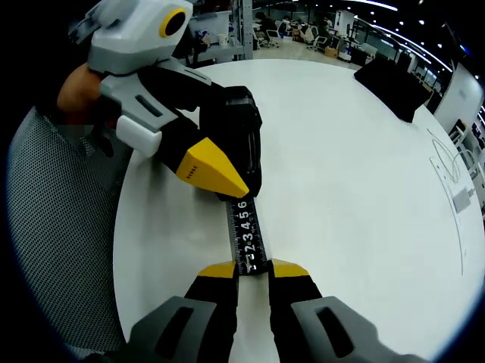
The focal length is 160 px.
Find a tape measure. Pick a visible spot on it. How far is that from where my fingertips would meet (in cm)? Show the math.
Where the fingertips would meet: at (253, 258), depth ≈ 12.5 cm
Tape measure: at (245, 231), depth ≈ 12.3 cm
Ahead = object depth - fingertip depth = 12.3 - 12.5 = -0.2 cm
Right of the fingertips ≈ -0.7 cm
Down from the fingertips ≈ -2.6 cm
Total distance = √(ahead² + right² + down²) = √((-0.2)² + (-0.7)² + (-2.6)²) = 2.7 cm
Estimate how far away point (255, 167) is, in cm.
11.7
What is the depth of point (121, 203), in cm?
15.7
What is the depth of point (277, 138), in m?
0.194
